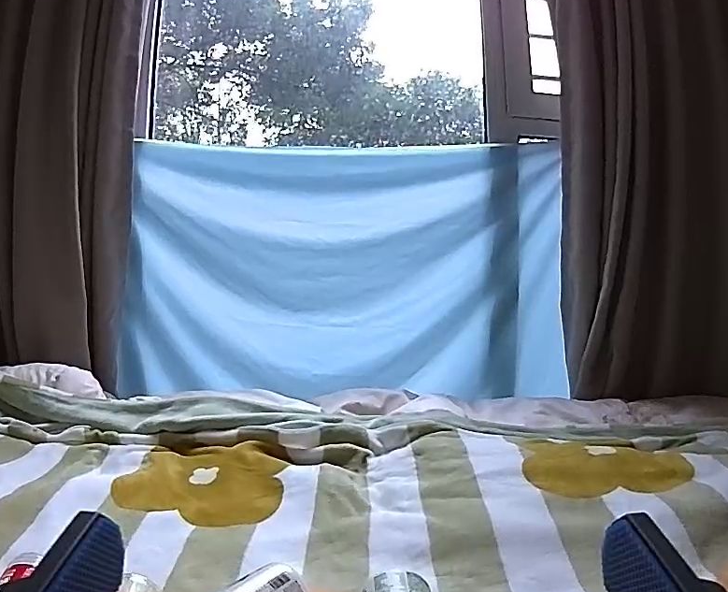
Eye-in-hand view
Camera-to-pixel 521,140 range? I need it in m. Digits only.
1.33
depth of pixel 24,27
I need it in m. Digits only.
1.12
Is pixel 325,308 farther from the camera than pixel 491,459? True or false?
True.
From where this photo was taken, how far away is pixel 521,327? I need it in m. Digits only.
1.37
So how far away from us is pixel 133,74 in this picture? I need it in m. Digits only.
1.18
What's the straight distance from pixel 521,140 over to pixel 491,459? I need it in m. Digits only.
0.87
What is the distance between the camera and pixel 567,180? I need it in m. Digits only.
1.20
